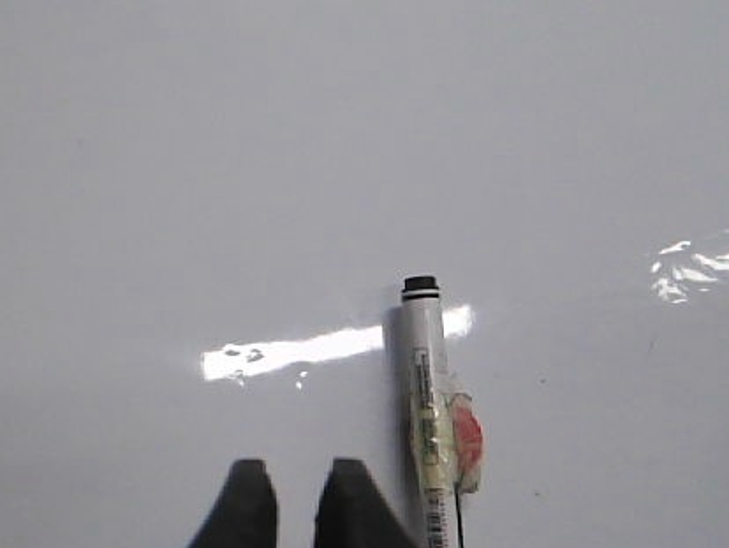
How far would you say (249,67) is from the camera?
0.36m

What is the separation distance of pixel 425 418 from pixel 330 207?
94 mm

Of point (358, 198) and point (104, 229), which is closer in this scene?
point (104, 229)

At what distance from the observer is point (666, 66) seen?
39.9cm

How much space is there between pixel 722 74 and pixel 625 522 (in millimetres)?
201

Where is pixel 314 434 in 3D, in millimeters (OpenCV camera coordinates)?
(-20, 64, 345)

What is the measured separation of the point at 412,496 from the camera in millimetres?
350

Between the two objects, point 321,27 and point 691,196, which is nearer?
point 321,27

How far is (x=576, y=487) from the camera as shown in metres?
0.37

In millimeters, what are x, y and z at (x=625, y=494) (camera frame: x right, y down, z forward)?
(107, 91, 370)

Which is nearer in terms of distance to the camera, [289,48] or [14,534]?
[14,534]

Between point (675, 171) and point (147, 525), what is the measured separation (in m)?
0.27

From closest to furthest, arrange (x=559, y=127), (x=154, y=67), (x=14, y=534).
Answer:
(x=14, y=534)
(x=154, y=67)
(x=559, y=127)

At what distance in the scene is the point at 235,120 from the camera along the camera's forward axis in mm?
354

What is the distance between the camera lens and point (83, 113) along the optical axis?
341 millimetres

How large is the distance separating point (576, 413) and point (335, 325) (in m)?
0.11

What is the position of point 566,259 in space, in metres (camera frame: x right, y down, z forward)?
(0.085, -0.006, 0.377)

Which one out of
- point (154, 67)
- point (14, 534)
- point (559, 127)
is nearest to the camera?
point (14, 534)

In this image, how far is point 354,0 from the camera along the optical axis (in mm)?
373

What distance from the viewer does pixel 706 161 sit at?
39.7 centimetres

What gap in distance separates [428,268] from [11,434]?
177 millimetres

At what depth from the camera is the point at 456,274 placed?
1.203 ft

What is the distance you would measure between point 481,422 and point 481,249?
72 millimetres
